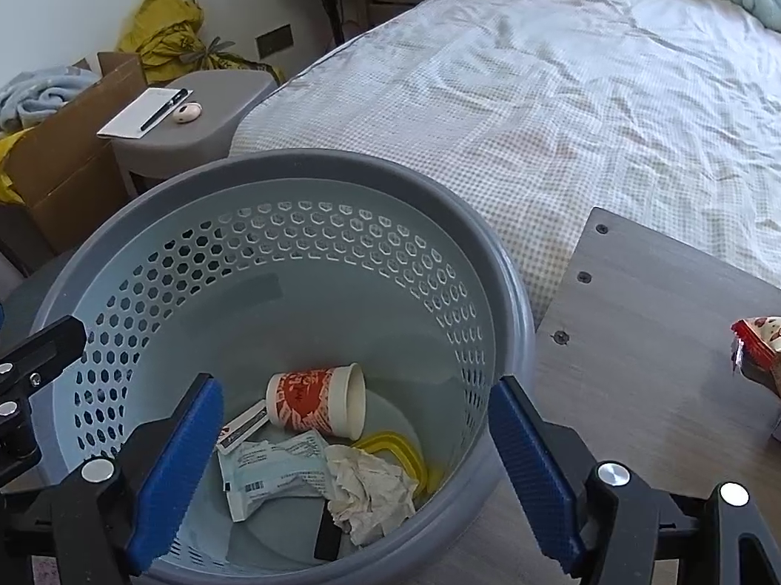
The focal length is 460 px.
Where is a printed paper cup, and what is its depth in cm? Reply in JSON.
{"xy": [316, 395], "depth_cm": 38.5}
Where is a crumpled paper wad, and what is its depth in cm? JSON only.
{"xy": [368, 491], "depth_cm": 32.8}
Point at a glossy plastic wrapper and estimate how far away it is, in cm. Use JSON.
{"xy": [268, 472], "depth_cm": 35.6}
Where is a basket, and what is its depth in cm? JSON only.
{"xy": [508, 288], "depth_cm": 19.8}
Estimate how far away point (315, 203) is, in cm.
30.6
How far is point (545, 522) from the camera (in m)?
0.074
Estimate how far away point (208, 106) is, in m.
0.761
